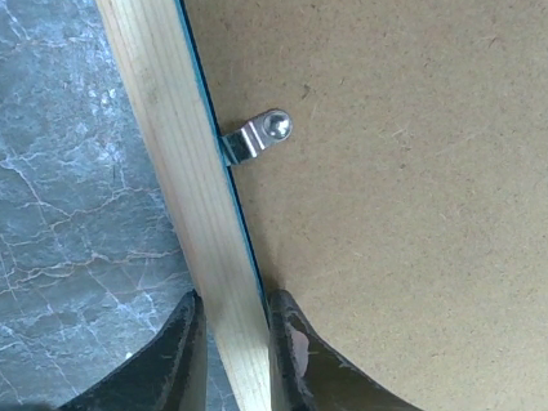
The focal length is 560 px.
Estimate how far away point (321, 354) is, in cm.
9.9
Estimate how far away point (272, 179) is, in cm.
14.3
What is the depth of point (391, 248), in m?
0.154
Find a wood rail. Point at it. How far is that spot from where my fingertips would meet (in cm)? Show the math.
Where the fingertips would meet: at (238, 304), depth ≈ 14.9 cm
Wood rail: at (174, 117), depth ≈ 12.5 cm
Forward = object depth − fingertip depth = 12.5 − 14.9 = -2.4 cm
Right of the fingertips ≈ -1.4 cm
Down from the fingertips ≈ -4.5 cm
Distance = √(forward² + right² + down²) = √((-2.4)² + (-1.4)² + (-4.5)²) = 5.3 cm
